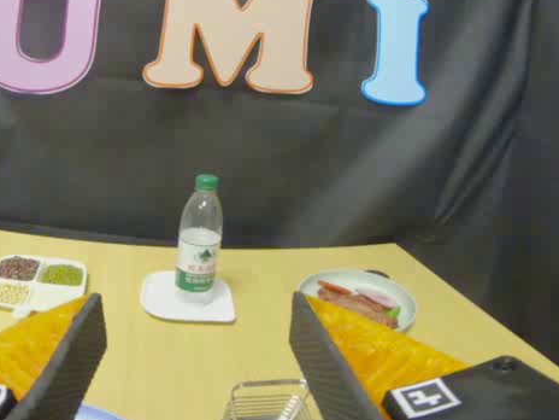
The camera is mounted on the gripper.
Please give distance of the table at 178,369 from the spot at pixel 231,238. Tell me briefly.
448 millimeters
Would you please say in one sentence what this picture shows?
A gripper with orange and black fingers faces a yellow table set with a bottle, a plate of food and a sectioned white dish, in front of a dark backdrop.
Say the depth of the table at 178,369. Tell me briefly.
440 millimeters or so.
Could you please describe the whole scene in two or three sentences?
A light yellow table stands in front of a dark cloth-like backdrop decorated with large pastel letters. On it are a clear bottle with a green cap on a white mat, a plate of what looks like meat and vegetables, a white dish with small grains or beans in its sections, and a wire basket partly in view near the bottom. The orange and black fingers of a gripper reach in from both sides.
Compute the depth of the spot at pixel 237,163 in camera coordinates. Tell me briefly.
Maybe 798 millimeters.
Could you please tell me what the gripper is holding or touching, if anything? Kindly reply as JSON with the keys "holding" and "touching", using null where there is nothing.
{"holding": null, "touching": null}
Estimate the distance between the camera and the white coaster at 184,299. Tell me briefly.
Roughly 568 millimeters from the viewpoint.
